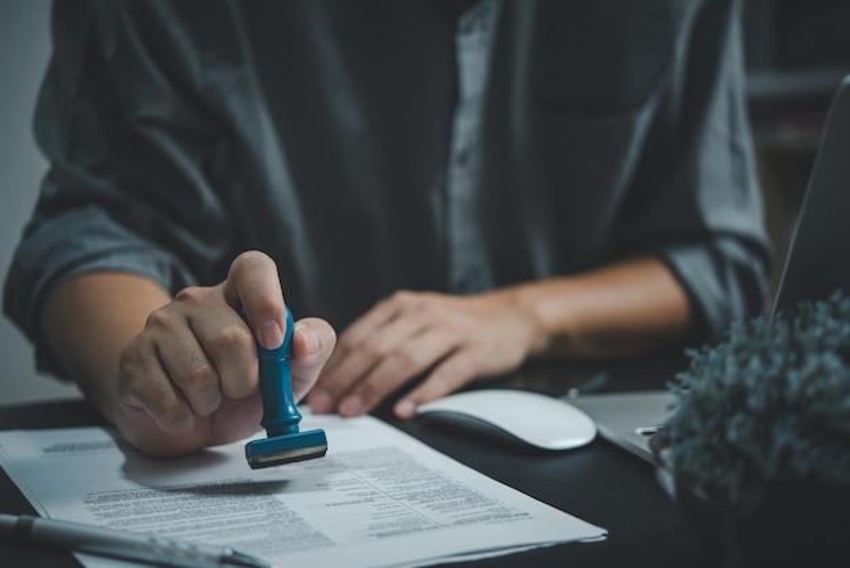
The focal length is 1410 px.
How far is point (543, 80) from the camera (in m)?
1.197
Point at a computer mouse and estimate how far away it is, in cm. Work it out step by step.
Location: (515, 417)
Endpoints: (420, 405), (595, 430)
Apparent size = sqrt((595 - 420)^2 + (430 - 405)^2) = 177 px
Actual size: about 10.4 cm
Depth = focal length * actual size / apparent size = 1410 * 10.4 / 177 = 82.8 cm
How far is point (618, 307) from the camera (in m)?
1.128
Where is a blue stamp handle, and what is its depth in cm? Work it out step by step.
Location: (279, 386)
Endpoints: (279, 435), (287, 306)
Apparent size = sqrt((287 - 279)^2 + (435 - 306)^2) = 129 px
Actual size: about 6.8 cm
Depth = focal length * actual size / apparent size = 1410 * 6.8 / 129 = 74.3 cm
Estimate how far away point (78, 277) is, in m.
0.951
